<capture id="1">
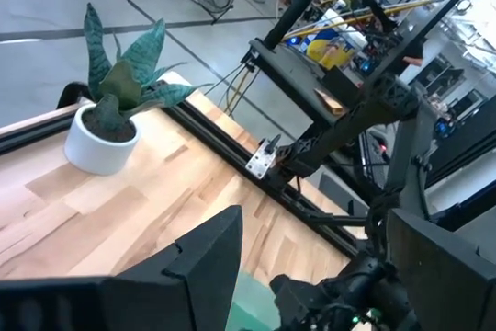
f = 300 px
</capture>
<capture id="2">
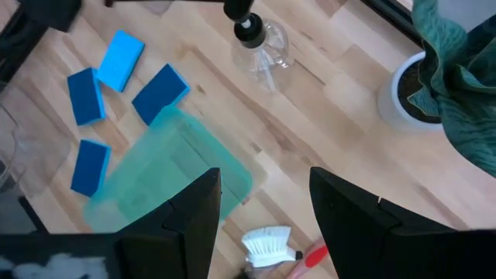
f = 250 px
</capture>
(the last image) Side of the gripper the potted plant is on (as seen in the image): right
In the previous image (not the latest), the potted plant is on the left.
